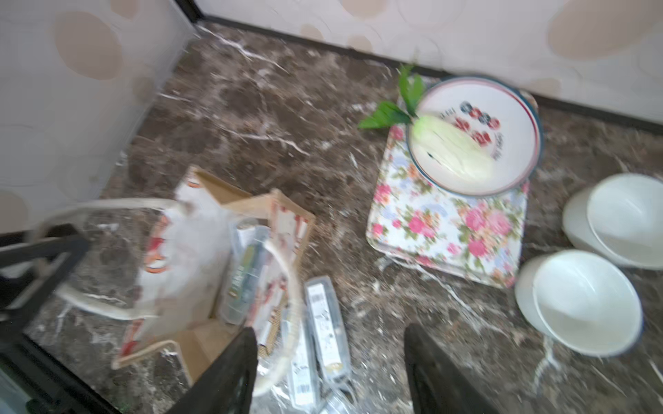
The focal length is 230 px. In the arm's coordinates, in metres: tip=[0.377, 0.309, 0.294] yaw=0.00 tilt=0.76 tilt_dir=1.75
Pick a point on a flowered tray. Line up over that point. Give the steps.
Flowered tray: at (461, 235)
Going straight down, the gripper lands at: (361, 293)
Gap right in the image ~ 0.156 m
Gap up in the image ~ 0.083 m
Image right, in the arm's axes = (cos(yaw), sin(yaw)) = (cos(0.00), sin(0.00)) = (1.000, 0.000)
Image up, in the arm's axes = (-sin(yaw), cos(yaw)) = (0.000, 1.000)
Move = gap right * image right + gap up * image up = 0.156 * (1.000, 0.000) + 0.083 * (0.000, 1.000) = (0.156, 0.083) m
Goal = tip + move = (0.377, 0.309) + (0.156, 0.083) = (0.533, 0.392) m
Length of the move = sqrt(0.156**2 + 0.083**2) = 0.177 m
Lined up already (within 0.02 m)? 0.177 >= 0.02, so no
